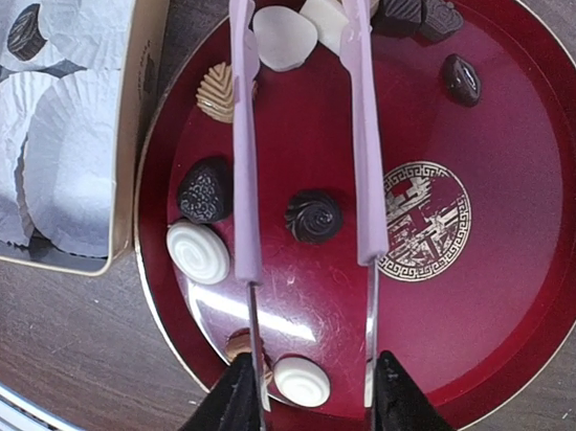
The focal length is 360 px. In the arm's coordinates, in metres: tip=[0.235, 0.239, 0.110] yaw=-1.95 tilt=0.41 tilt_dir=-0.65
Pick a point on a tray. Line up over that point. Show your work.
Tray: at (518, 190)
Going straight down, the gripper lands at: (293, 274)
Error right in the picture ≈ 0.148 m
Error up in the picture ≈ 0.041 m
Picture right, in the arm's axes = (cos(yaw), sin(yaw)) = (cos(-1.95), sin(-1.95)) = (-0.370, -0.929)
Picture up, in the arm's axes = (-sin(yaw), cos(yaw)) = (0.929, -0.370)
Move = error right × picture right + error up × picture up = 0.148 × (-0.370, -0.929) + 0.041 × (0.929, -0.370) = (-0.017, -0.153) m
Target = tip + move = (0.235, 0.239) + (-0.017, -0.153) = (0.218, 0.086) m
Length of the move = √((-0.017)² + (-0.153)²) = 0.154 m
Lined up before the move (within 0.02 m)? 0.154 ≥ 0.02, so no
